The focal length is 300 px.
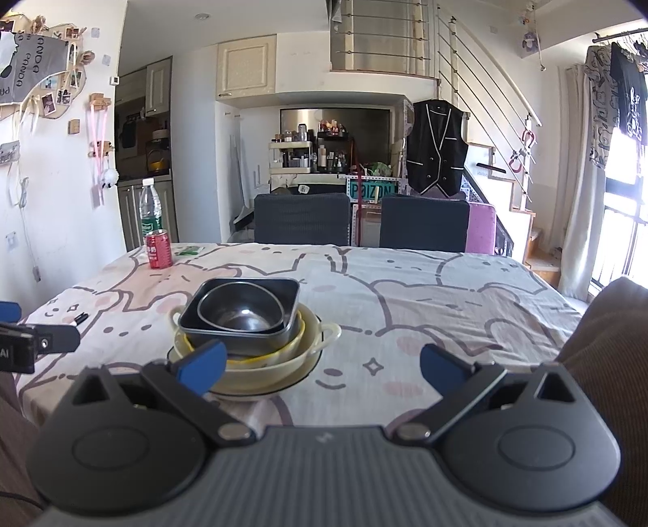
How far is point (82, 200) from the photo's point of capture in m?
0.975

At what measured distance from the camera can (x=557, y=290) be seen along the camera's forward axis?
223.9cm

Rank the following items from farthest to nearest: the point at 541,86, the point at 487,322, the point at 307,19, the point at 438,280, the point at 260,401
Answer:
the point at 541,86 → the point at 307,19 → the point at 438,280 → the point at 487,322 → the point at 260,401

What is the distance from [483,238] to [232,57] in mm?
2371

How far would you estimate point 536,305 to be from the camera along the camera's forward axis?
51.7 centimetres

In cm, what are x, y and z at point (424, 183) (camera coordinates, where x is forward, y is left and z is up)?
(205.2, -73.3, 66.8)

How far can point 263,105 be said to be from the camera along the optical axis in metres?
2.313

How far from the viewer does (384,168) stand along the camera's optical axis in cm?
225.2

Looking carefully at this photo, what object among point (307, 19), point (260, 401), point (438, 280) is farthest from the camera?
point (307, 19)

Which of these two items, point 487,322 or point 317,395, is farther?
point 487,322

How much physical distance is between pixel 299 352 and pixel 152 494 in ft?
0.971

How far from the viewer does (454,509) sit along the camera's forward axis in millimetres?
34

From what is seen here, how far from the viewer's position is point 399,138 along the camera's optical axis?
2223 mm

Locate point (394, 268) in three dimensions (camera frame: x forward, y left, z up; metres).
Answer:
(0.715, -0.169, 0.016)

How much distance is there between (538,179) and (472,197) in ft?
3.578

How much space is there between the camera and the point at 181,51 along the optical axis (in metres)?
1.794

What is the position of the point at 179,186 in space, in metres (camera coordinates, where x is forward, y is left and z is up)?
(2.288, 1.233, 0.756)

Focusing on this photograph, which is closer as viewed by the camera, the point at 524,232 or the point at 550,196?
the point at 524,232

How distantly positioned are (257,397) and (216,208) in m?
2.297

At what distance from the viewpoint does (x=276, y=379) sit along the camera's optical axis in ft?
0.958

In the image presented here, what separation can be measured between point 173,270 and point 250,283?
423 millimetres

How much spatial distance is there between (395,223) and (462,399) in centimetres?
124.8

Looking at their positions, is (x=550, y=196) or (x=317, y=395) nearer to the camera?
(x=317, y=395)
